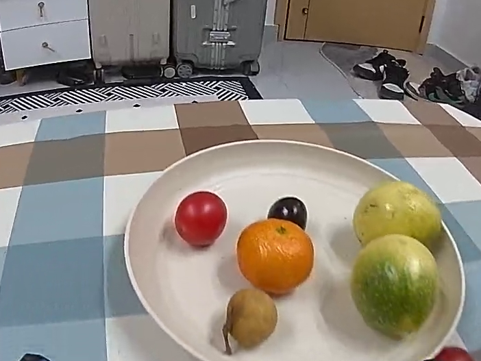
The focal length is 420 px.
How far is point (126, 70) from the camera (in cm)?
154.1
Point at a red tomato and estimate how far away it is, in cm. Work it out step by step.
Location: (200, 217)
Opposite edges: (181, 240), (219, 196)
Size in the image = √((219 - 181)² + (240 - 196)²) = 58 px
Real size ≈ 3.3 cm
Depth = focal length × real size / size in the image = 420 × 3.3 / 58 = 23.9 cm
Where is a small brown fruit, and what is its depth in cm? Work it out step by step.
Location: (251, 316)
Opposite edges: (250, 288), (250, 349)
Size in the image = 349 - 288 = 61 px
Real size ≈ 3.0 cm
Depth = focal length × real size / size in the image = 420 × 3.0 / 61 = 20.7 cm
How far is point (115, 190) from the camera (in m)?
0.299
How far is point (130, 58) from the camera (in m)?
1.510
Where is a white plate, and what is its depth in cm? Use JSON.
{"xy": [175, 281], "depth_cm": 23.6}
